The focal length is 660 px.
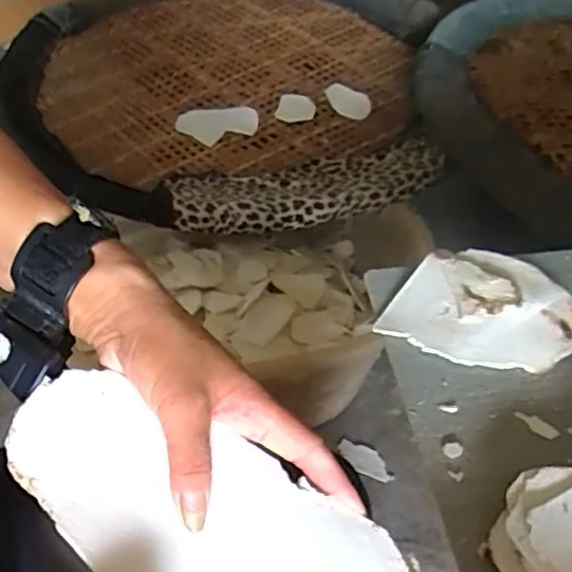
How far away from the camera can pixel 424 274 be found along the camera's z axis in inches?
21.12

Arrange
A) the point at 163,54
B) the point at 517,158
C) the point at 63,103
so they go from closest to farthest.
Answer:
the point at 517,158 → the point at 63,103 → the point at 163,54

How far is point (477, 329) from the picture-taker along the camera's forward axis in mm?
504

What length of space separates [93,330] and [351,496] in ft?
0.514

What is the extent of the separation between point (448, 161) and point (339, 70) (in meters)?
0.343

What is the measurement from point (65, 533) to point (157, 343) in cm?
9.8

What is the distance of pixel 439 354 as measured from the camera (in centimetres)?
49.6

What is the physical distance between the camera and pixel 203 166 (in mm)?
1097

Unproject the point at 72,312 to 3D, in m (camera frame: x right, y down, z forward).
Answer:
(-0.111, 0.014, 0.327)

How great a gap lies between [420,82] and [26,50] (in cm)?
82.0

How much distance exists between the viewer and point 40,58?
136.7 centimetres

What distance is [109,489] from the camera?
297 mm

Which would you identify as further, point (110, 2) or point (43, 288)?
point (110, 2)

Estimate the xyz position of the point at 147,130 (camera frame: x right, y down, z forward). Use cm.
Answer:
(-25.1, -27.3, 117.2)

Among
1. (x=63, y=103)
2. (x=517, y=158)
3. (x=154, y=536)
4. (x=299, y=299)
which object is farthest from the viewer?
(x=63, y=103)

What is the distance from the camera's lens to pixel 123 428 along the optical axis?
0.315 metres

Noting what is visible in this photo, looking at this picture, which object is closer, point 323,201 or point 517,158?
point 323,201

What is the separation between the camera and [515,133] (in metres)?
1.125

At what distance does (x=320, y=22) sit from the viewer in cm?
147.1

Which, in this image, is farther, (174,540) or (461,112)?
(461,112)

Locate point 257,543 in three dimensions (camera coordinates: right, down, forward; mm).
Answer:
(-14, 125, 308)

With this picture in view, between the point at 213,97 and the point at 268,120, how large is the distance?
13.5 cm

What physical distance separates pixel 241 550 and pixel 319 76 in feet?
3.770
